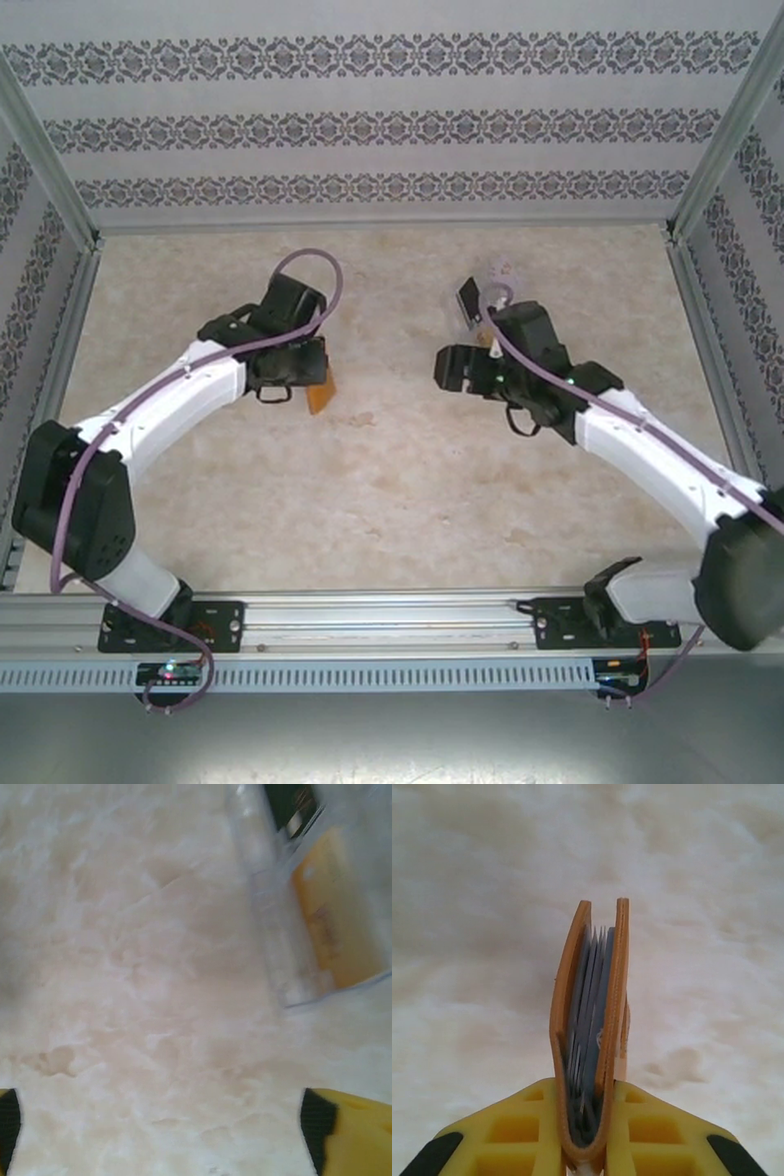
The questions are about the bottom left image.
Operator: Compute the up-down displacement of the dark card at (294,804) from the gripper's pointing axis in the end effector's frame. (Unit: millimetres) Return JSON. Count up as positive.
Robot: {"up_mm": 87}
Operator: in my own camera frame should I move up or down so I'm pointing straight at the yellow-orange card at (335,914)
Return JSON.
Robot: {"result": "up"}
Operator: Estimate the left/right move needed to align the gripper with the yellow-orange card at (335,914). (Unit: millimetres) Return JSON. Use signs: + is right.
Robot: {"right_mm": 97}
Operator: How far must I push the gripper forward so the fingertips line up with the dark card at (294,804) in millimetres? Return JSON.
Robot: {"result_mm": 163}
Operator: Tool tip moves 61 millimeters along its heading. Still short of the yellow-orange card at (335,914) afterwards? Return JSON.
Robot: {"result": true}
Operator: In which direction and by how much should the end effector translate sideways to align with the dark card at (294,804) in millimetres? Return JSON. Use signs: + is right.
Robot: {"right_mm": 86}
